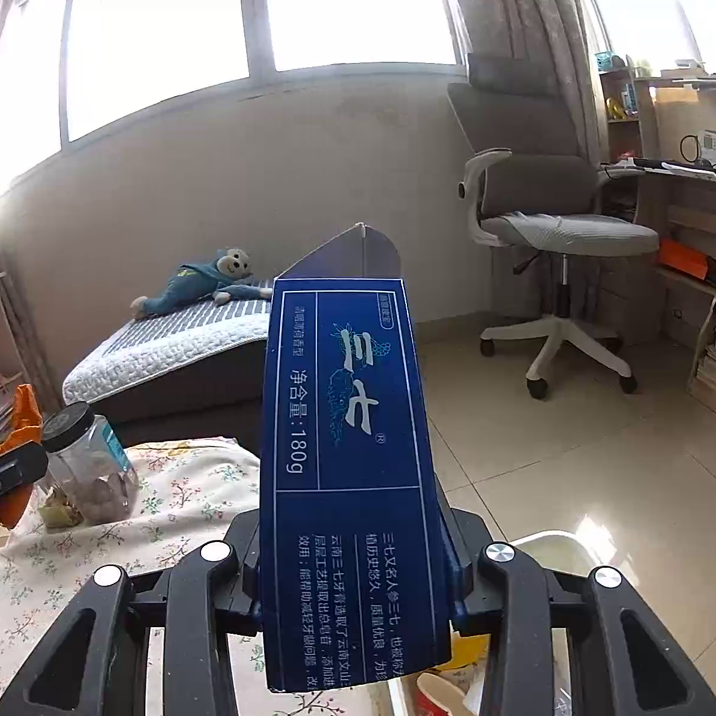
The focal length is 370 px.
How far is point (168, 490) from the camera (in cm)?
45.9
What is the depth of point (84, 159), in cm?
83.2
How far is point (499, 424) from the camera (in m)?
0.914
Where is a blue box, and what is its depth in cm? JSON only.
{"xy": [351, 543], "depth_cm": 8.4}
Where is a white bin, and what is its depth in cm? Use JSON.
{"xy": [558, 551], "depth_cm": 31.7}
